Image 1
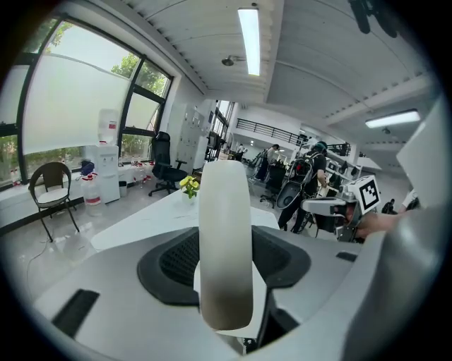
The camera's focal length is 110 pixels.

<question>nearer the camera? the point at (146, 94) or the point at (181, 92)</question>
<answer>the point at (146, 94)</answer>
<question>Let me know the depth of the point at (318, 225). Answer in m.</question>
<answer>0.21 m</answer>
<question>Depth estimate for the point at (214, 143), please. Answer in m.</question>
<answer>4.55 m</answer>
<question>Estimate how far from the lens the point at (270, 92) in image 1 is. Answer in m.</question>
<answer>2.23 m</answer>
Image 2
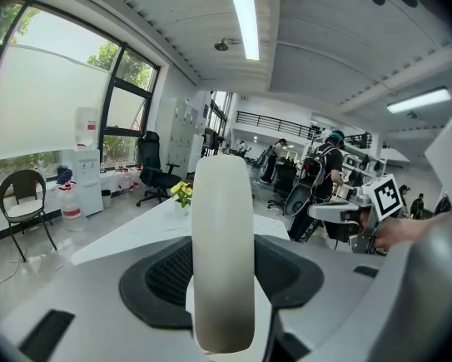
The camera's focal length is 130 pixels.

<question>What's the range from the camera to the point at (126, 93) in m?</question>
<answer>1.57 m</answer>
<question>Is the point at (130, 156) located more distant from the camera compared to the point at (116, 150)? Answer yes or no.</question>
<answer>yes</answer>
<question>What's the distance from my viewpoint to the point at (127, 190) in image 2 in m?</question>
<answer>1.82 m</answer>
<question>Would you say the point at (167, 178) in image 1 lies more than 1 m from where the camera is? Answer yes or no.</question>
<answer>yes</answer>
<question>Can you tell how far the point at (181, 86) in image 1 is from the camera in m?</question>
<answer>2.01 m</answer>
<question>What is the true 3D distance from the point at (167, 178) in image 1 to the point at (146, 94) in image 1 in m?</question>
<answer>1.85 m</answer>
